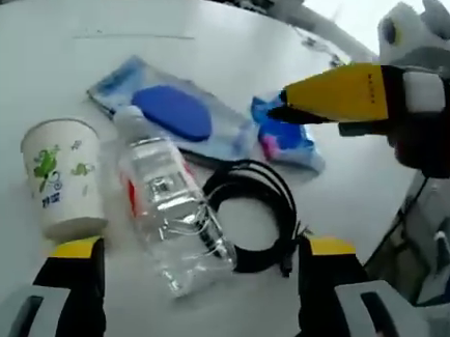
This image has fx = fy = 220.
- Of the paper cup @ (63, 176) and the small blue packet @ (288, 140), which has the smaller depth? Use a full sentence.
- Measured from the camera, the closer of the paper cup @ (63, 176) and the small blue packet @ (288, 140) is the paper cup.
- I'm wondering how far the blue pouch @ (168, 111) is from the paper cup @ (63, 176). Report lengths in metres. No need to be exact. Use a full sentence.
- From the paper cup @ (63, 176) to the blue pouch @ (168, 111) it is 0.16 m.
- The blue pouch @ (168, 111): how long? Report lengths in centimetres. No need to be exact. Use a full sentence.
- Measured end to end, the blue pouch @ (168, 111) is approximately 11 cm.
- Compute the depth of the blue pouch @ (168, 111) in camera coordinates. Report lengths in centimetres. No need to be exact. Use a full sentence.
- From where the picture was taken, the blue pouch @ (168, 111) is about 27 cm away.
